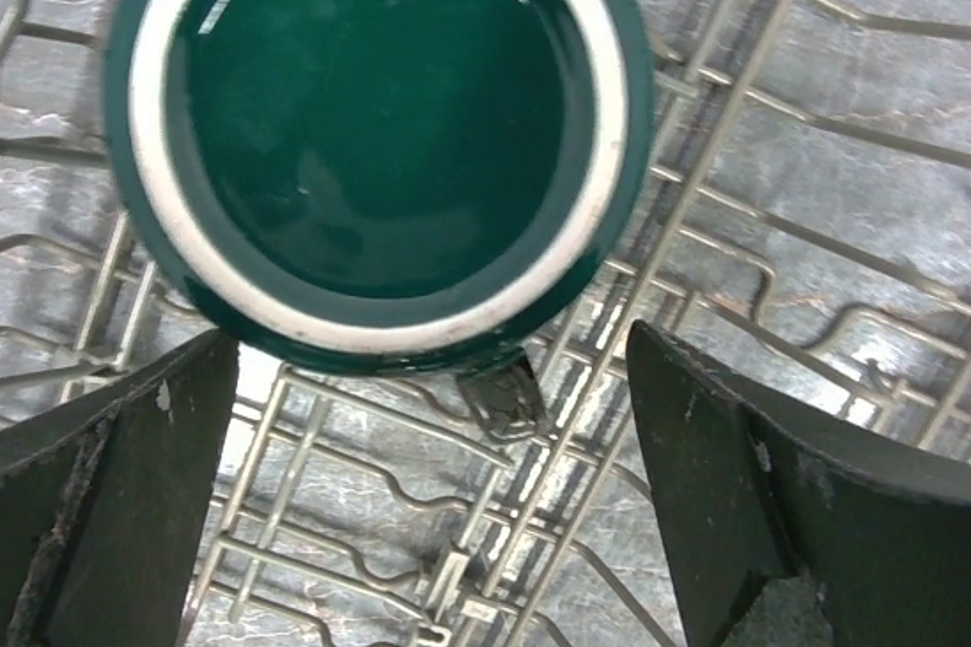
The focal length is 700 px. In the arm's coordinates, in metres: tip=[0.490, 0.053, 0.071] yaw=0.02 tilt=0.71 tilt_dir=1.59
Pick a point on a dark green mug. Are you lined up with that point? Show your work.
Dark green mug: pixel (380, 91)
Spot straight below the gripper: (433, 289)
Gap right in the picture ≈ -0.007 m
Gap up in the picture ≈ 0.050 m
Picture right, in the arm's axes = (cos(yaw), sin(yaw)) = (cos(0.02), sin(0.02)) = (1.000, 0.020)
Picture up, in the arm's axes = (-sin(yaw), cos(yaw)) = (-0.020, 1.000)
Move = gap right × picture right + gap up × picture up = -0.007 × (1.000, 0.020) + 0.050 × (-0.020, 1.000) = (-0.008, 0.050) m
Target = tip + move = (0.490, 0.053) + (-0.008, 0.050) = (0.482, 0.103) m
Distance to move = √((-0.008)² + 0.050²) = 0.051 m
Lined up (within 0.02 m)? 0.051 ≥ 0.02, so no
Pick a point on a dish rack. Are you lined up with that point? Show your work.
Dish rack: pixel (812, 236)
Spot straight below the gripper: (433, 289)
Gap right in the picture ≈ 0.099 m
Gap up in the picture ≈ 0.018 m
Picture right, in the arm's axes = (cos(yaw), sin(yaw)) = (cos(0.02), sin(0.02)) = (1.000, 0.020)
Picture up, in the arm's axes = (-sin(yaw), cos(yaw)) = (-0.020, 1.000)
Move = gap right × picture right + gap up × picture up = 0.099 × (1.000, 0.020) + 0.018 × (-0.020, 1.000) = (0.099, 0.020) m
Target = tip + move = (0.490, 0.053) + (0.099, 0.020) = (0.589, 0.073) m
Distance to move = √(0.099² + 0.020²) = 0.101 m
Lined up (within 0.02 m)? 0.101 ≥ 0.02, so no
